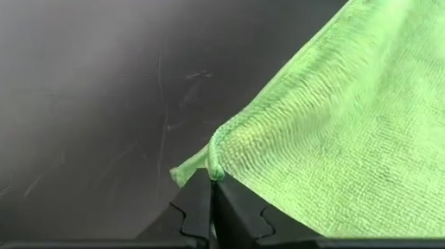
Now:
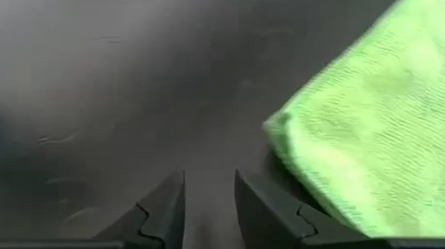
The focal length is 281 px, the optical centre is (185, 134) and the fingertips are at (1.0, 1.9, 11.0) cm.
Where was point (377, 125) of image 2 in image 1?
[286, 164]
